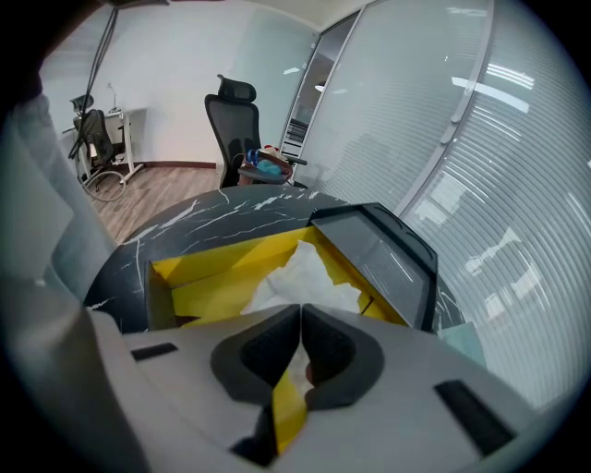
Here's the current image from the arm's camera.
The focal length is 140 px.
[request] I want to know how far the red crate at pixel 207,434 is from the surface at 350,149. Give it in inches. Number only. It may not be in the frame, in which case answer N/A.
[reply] N/A
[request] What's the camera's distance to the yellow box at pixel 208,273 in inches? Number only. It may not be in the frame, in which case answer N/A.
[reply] 5.7
